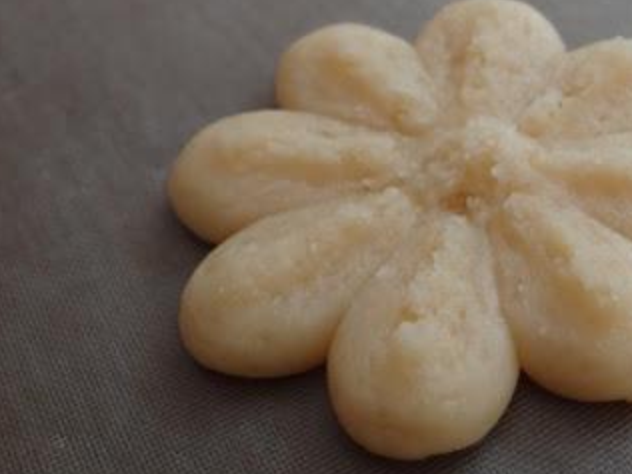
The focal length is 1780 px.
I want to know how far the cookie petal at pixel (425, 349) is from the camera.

Approx. 12.0cm

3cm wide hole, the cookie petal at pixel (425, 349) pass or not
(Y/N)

Y

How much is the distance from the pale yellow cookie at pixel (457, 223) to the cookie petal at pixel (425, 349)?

Approx. 1.3cm

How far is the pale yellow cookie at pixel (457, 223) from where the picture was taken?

Approx. 12.9cm

